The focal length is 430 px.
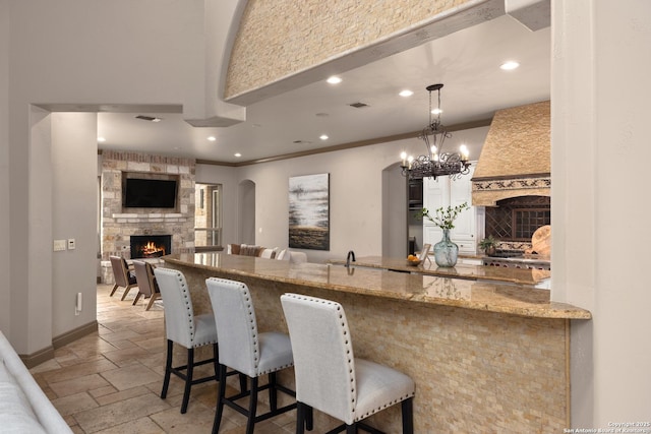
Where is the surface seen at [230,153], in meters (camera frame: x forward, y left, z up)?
(9.63, 2.15, 1.43)

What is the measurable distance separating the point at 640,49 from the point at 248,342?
230 centimetres

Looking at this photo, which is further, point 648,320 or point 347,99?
point 347,99

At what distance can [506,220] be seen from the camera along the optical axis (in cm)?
685

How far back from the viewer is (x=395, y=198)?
7922mm

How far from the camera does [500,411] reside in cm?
192

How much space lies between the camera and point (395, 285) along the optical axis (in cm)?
224

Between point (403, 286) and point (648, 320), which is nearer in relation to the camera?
point (648, 320)

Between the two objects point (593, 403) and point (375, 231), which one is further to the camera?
point (375, 231)

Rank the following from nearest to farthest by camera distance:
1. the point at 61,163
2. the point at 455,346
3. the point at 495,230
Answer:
1. the point at 455,346
2. the point at 61,163
3. the point at 495,230

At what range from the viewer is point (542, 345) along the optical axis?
70.1 inches

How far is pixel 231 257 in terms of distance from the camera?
12.9 feet

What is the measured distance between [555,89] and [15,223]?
453 centimetres

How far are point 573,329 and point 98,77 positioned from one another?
165 inches

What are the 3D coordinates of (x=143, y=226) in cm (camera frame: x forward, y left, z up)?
(964, 411, -21)

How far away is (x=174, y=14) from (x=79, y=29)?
0.93 meters

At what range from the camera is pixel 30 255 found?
4.02m

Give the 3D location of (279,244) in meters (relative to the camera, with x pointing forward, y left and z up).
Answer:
(9.95, 1.08, -0.64)

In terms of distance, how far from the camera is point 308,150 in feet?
29.7

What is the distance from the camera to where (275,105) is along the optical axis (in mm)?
5445

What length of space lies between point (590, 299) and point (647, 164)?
0.56 metres

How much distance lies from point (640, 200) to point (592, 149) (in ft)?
0.85

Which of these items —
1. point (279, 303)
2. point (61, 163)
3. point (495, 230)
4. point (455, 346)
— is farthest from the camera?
point (495, 230)
